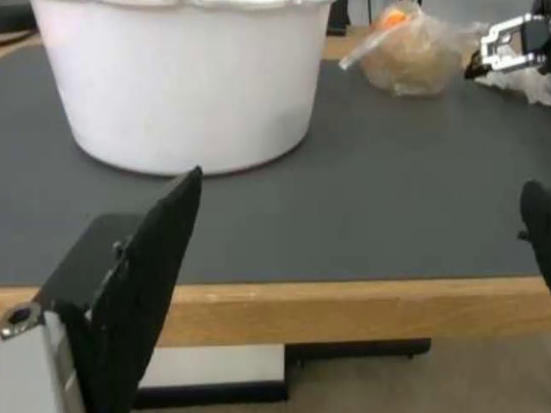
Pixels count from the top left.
Q1. How much distance separates the camera from the spot at pixel x=41, y=87? Answer in inches. Just the number.
A1. 16.8

Q2. How far apart, point to point, are the spot at pixel x=494, y=161 and the spot at pixel x=113, y=387? Answer in inches. Just the number.
A2. 12.4

Q3. How far off is the spot at pixel x=90, y=251 from whoever took this picture? Answer in inches. Just the number.
A3. 3.6

Q4. Work out how far the spot at pixel x=291, y=296 is from the spot at pixel x=41, y=87. Answer in inches. Just the number.
A4. 13.3

Q5. What's the distance to the spot at pixel x=105, y=243 from the camera position? Answer in inches. Just the number.
A5. 3.7

